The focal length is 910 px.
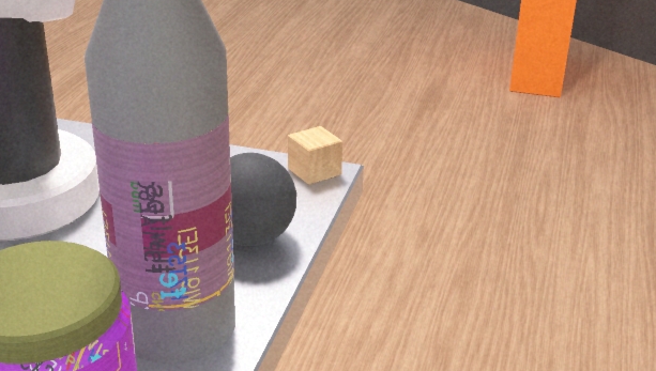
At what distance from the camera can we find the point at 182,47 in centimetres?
46.1

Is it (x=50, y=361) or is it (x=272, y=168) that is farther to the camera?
(x=272, y=168)

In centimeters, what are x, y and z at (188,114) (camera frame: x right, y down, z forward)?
(-7.3, -3.7, 47.4)

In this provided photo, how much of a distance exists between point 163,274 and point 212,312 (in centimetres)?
4.5

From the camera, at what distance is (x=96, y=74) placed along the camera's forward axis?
466mm

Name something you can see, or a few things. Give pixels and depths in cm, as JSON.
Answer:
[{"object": "jar", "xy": [44, 343], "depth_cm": 37.3}, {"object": "cube", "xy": [315, 155], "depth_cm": 72.9}, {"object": "ball", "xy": [260, 199], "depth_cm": 62.2}]

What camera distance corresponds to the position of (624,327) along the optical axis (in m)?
1.759

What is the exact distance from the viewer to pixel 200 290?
0.531 m

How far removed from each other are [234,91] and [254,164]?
2.058m

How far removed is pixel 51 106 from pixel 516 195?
5.397 feet

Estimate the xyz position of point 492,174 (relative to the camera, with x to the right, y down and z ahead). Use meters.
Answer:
(0.404, -0.026, 2.263)

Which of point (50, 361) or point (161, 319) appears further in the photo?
point (161, 319)

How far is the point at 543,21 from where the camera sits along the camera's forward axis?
2.569 m

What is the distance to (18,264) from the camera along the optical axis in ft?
1.358

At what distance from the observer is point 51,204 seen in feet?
2.157

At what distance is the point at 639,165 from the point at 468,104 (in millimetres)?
513

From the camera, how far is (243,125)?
2.469m

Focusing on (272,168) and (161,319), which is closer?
(161,319)
